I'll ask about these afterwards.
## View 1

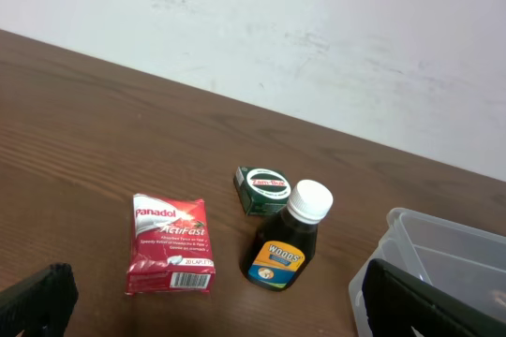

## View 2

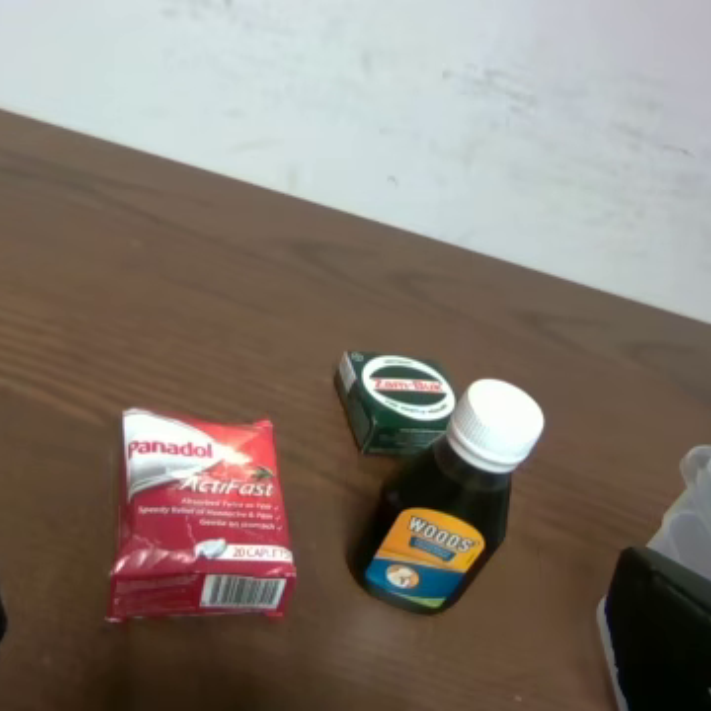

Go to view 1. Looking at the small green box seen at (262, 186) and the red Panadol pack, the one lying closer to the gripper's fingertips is the red Panadol pack.
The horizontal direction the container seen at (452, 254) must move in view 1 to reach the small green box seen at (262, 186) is left.
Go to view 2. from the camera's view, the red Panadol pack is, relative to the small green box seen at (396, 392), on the left.
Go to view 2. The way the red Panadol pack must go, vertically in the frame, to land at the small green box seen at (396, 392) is up.
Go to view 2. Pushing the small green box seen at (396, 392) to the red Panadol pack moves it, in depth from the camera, closer
